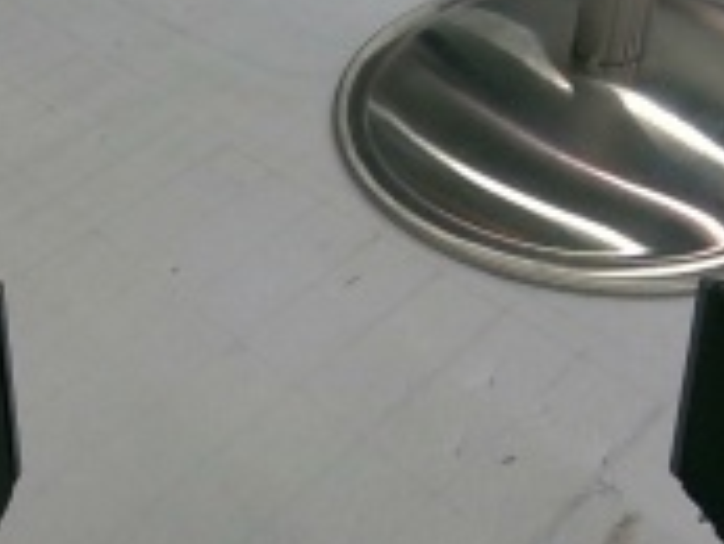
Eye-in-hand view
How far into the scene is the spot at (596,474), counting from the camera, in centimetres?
17.7 cm
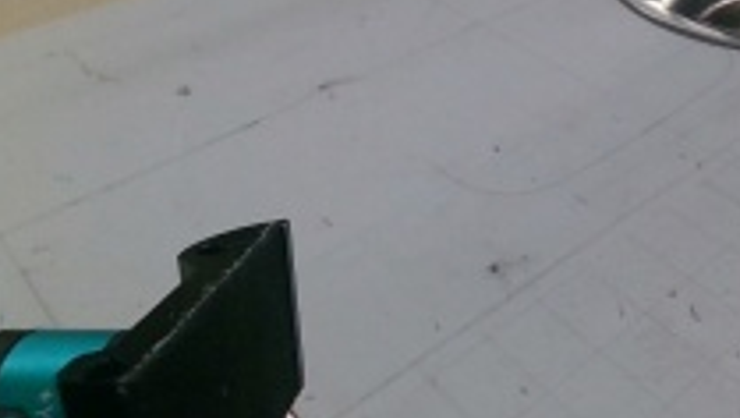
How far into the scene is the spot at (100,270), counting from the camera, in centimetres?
24.7 cm
